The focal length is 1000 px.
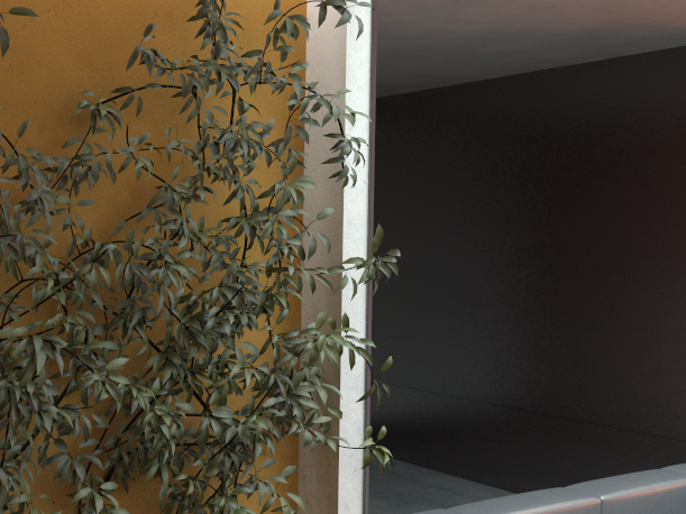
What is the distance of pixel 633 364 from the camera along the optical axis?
6465 mm

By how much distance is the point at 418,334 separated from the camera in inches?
316

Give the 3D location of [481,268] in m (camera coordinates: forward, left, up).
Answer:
(7.50, -1.02, -0.09)

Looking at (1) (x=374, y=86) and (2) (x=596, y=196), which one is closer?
(1) (x=374, y=86)

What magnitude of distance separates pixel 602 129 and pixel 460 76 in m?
1.20

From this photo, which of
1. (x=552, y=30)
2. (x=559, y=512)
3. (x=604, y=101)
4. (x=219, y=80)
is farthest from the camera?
(x=604, y=101)

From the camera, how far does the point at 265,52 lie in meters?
3.72

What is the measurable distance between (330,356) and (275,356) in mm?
191

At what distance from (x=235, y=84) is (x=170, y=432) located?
3.78 ft

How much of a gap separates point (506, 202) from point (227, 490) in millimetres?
4280

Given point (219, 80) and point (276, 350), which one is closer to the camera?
point (219, 80)

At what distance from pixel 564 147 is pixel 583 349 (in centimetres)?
137

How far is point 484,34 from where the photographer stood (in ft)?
19.3

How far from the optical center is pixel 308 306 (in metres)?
3.82

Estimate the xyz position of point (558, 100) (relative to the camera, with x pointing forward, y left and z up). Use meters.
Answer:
(6.94, -1.47, 1.08)

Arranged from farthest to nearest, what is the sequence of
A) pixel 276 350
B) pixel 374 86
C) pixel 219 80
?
pixel 374 86, pixel 276 350, pixel 219 80

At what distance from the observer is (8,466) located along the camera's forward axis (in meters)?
2.90

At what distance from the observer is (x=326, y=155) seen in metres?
3.74

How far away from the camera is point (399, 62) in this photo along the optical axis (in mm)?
6788

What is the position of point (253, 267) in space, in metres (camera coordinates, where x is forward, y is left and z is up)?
(3.41, 0.31, -0.04)

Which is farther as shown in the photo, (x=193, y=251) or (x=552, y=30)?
(x=552, y=30)

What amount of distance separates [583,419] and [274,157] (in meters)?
3.82

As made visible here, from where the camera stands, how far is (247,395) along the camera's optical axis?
3.71 meters
